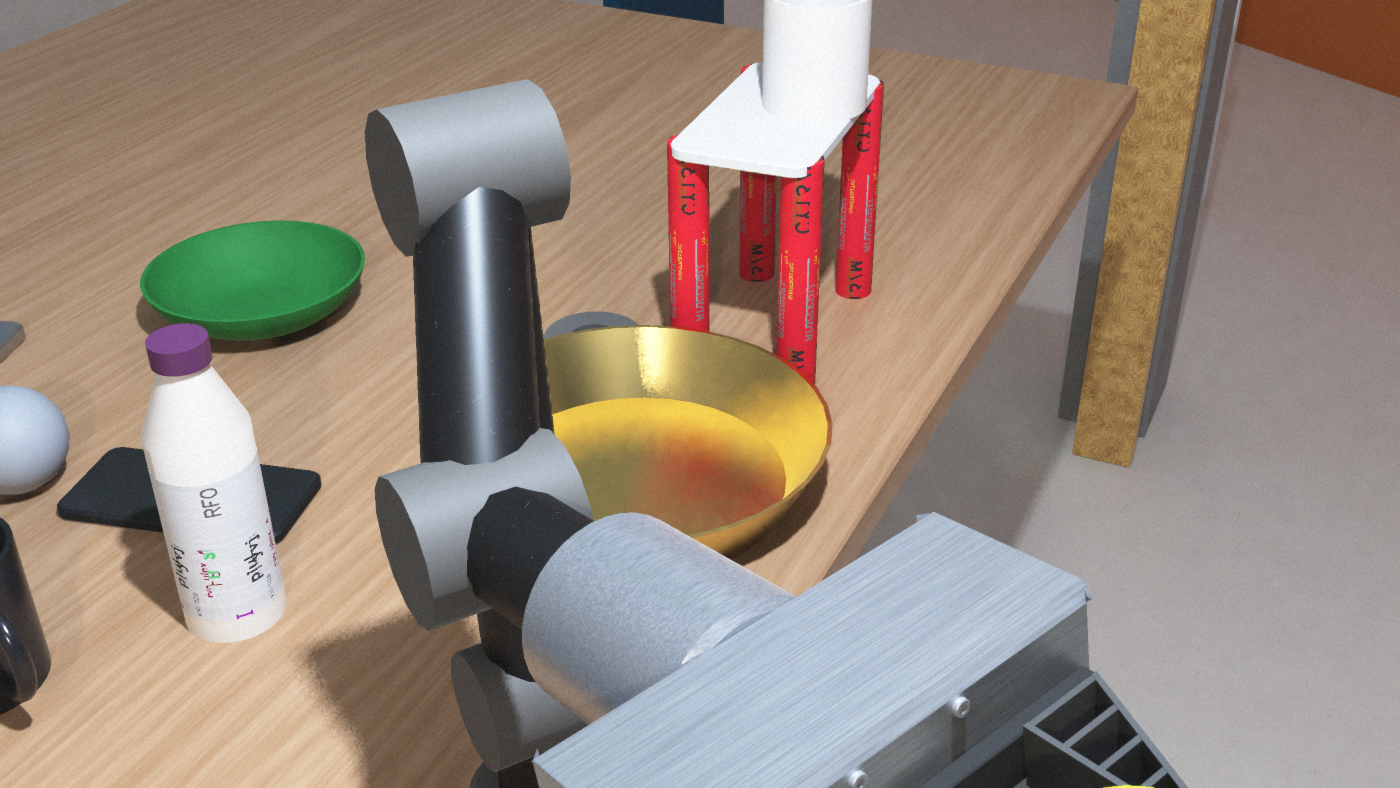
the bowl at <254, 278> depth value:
116.2 cm
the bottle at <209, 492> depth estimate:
76.6 cm
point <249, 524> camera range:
79.0 cm
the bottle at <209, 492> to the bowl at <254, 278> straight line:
42.9 cm
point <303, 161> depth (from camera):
136.7 cm
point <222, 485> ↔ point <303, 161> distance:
66.2 cm
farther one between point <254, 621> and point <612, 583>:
point <254, 621>
